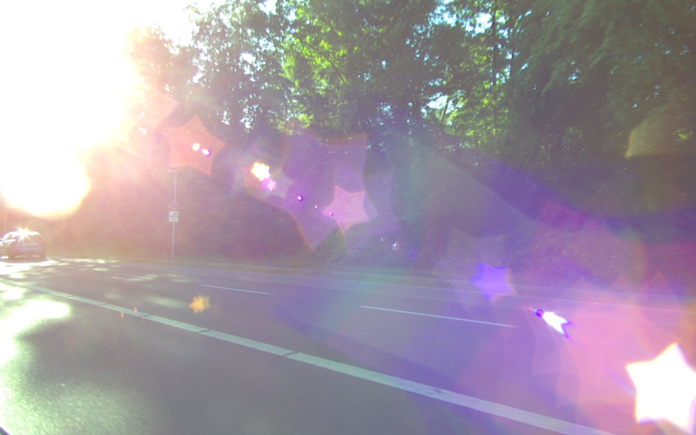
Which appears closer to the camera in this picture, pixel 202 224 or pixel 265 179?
pixel 265 179

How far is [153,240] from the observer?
111ft

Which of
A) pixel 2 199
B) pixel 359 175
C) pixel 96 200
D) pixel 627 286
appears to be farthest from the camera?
pixel 2 199

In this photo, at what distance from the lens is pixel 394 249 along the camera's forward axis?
20279mm

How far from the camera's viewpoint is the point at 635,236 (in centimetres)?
1250

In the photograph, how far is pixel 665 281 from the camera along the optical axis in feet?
40.3

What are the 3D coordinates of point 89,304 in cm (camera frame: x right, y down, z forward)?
(-545, 178, 957)

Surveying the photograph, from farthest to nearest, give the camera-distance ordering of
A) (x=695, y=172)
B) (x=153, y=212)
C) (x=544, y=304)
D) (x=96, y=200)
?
(x=96, y=200)
(x=153, y=212)
(x=695, y=172)
(x=544, y=304)

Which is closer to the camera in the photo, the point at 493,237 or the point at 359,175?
the point at 493,237

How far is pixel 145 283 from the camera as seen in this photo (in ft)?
44.1

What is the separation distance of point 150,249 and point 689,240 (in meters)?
32.8

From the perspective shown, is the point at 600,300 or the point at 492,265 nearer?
the point at 600,300

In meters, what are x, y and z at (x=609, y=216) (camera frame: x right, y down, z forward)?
(7.77, -0.02, 13.00)

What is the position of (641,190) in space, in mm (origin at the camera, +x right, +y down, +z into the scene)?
(9075, -803, 13531)

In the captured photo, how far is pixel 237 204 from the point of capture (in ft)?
82.7

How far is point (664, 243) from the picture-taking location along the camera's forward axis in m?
12.3

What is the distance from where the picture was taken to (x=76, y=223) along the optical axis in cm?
4457

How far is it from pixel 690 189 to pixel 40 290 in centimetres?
1909

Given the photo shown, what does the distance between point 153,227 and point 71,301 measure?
25.3 m

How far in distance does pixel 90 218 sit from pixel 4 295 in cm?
3362

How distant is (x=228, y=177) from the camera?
35.7 meters

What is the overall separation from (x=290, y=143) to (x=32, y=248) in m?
16.2

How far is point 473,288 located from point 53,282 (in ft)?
41.7
